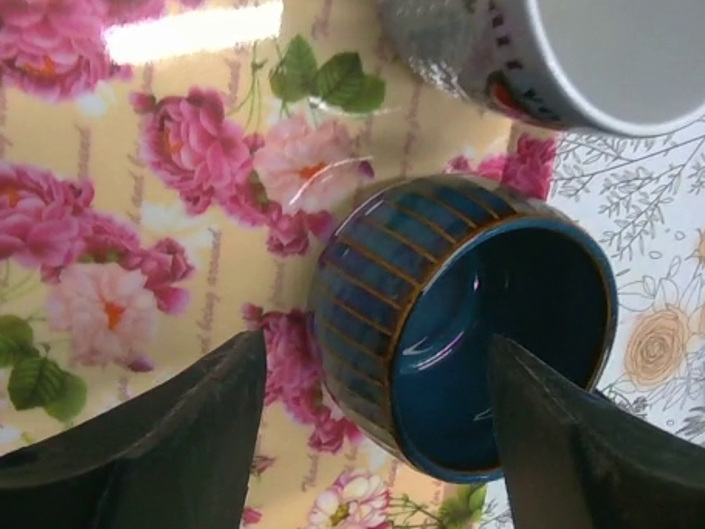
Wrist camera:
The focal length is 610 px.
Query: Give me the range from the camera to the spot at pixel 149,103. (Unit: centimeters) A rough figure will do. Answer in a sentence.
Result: The spot at pixel 149,103 lies at roughly 17 centimeters from the camera.
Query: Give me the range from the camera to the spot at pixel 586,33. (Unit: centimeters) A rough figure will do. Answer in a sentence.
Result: The spot at pixel 586,33 lies at roughly 12 centimeters from the camera.
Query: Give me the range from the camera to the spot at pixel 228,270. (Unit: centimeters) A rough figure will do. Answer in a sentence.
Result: The spot at pixel 228,270 lies at roughly 19 centimeters from the camera.
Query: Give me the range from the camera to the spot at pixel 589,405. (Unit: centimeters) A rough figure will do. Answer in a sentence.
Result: The spot at pixel 589,405 lies at roughly 10 centimeters from the camera.
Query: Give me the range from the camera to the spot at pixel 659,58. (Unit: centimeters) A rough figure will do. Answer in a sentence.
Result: The spot at pixel 659,58 lies at roughly 13 centimeters from the camera.
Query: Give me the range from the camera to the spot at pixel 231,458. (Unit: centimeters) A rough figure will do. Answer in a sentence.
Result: The spot at pixel 231,458 lies at roughly 12 centimeters from the camera.
